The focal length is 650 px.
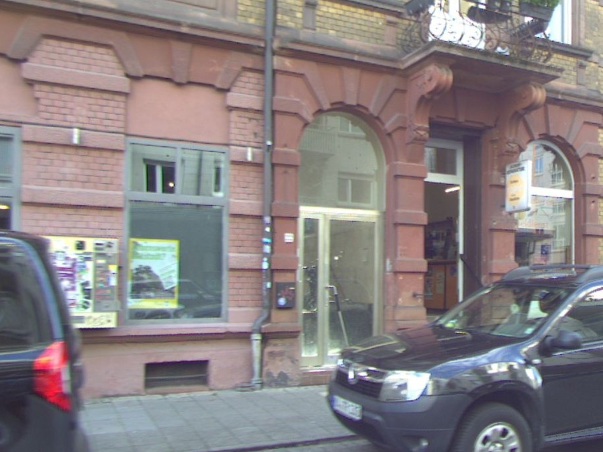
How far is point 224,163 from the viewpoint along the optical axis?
8.91 meters

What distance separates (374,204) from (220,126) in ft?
8.21

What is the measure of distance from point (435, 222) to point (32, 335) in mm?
13121

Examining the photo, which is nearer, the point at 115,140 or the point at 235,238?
the point at 115,140

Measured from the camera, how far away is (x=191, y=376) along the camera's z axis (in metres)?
8.63

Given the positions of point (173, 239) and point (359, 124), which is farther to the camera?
point (359, 124)

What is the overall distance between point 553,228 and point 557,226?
0.12 meters

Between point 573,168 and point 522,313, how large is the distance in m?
5.66

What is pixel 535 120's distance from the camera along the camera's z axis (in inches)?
423

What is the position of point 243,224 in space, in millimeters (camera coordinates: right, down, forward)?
(-746, -20, 8970)

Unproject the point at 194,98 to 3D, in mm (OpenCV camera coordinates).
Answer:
(-1356, -1595, 8921)

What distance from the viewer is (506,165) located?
10064 millimetres

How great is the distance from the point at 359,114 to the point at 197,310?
371cm

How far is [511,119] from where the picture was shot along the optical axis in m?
10.3

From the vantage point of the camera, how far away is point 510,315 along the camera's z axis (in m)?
6.49

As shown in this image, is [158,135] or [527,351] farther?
[158,135]

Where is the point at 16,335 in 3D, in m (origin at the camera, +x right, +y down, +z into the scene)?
(-1.48, 0.56, 3.64)

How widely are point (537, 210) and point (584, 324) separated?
6.56 meters

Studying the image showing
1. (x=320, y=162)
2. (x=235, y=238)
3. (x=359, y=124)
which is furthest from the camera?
(x=320, y=162)

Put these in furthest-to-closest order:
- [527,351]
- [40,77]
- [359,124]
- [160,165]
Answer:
[160,165], [359,124], [40,77], [527,351]

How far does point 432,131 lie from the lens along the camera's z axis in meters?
10.9

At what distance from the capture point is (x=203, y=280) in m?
8.76

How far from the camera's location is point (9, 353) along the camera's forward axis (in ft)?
11.8
